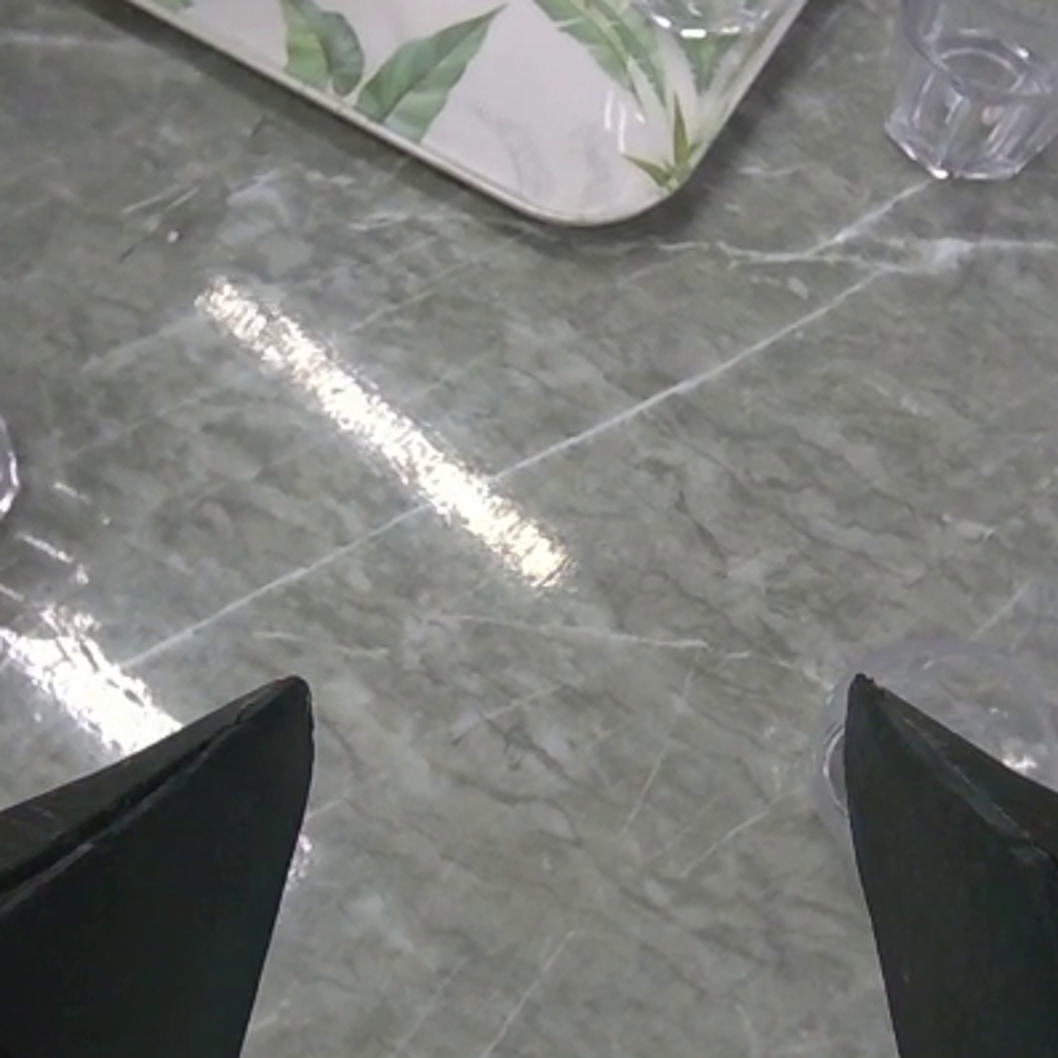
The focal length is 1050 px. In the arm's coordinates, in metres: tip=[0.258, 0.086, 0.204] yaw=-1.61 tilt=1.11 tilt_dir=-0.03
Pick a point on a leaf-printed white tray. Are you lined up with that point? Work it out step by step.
Leaf-printed white tray: pixel (502, 62)
Where the gripper would land if lowered straight down: (612, 777)
Error right in the picture ≈ -0.042 m
Error up in the picture ≈ 0.264 m
Picture right, in the arm's axes = (cos(yaw), sin(yaw)) = (cos(-1.61), sin(-1.61)) = (-0.039, -0.999)
Picture up, in the arm's axes = (-sin(yaw), cos(yaw)) = (0.999, -0.039)
Move = error right × picture right + error up × picture up = -0.042 × (-0.039, -0.999) + 0.264 × (0.999, -0.039) = (0.265, 0.032) m
New position = tip + move = (0.258, 0.086) + (0.265, 0.032) = (0.523, 0.118) m
Distance to move = √(0.265² + 0.032²) = 0.267 m
Lined up (within 0.02 m)? 0.267 ≥ 0.02, so no
